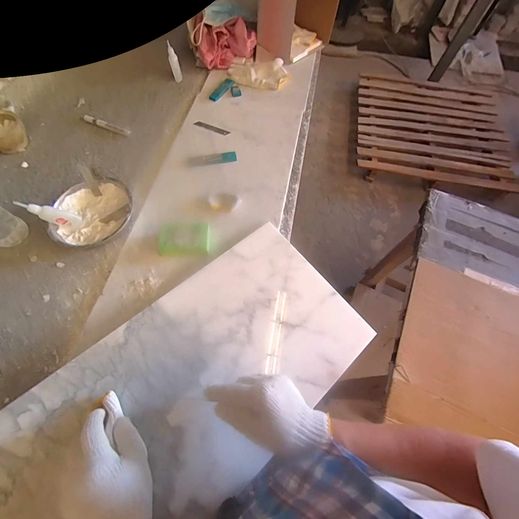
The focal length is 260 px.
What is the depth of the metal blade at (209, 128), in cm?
67.4
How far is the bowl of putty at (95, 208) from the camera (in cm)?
52.5
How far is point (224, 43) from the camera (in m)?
0.709
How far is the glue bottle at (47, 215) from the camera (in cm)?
48.5
